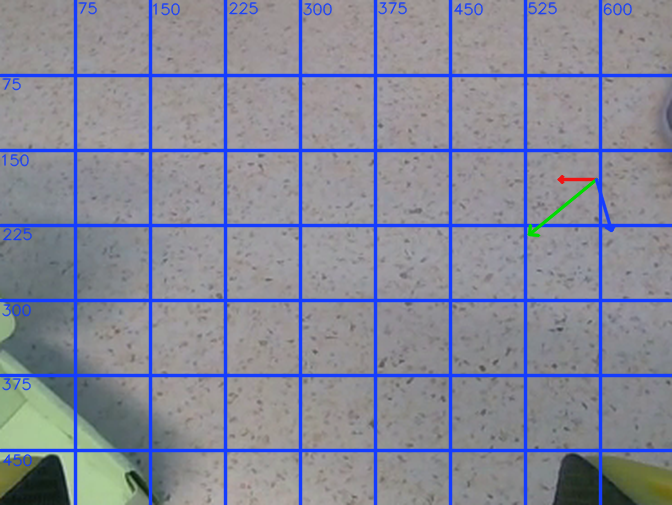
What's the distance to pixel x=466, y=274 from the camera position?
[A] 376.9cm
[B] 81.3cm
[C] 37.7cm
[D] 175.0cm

C

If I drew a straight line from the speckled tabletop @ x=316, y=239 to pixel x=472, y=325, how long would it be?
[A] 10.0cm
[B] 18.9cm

A

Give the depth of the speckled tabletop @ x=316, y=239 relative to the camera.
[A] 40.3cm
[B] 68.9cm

A

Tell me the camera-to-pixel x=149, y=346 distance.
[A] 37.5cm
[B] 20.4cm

A

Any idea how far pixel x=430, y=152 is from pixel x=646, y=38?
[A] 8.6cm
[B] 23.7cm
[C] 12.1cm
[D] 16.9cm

D

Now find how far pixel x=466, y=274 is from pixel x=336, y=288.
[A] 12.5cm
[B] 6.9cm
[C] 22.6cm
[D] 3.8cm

B

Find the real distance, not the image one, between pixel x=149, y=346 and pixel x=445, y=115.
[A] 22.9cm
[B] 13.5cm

A

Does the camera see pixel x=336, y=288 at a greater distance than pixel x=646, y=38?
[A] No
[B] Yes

A

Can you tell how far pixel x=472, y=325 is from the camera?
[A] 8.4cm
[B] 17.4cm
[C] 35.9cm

C

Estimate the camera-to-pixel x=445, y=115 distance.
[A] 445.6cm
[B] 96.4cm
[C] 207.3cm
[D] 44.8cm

D

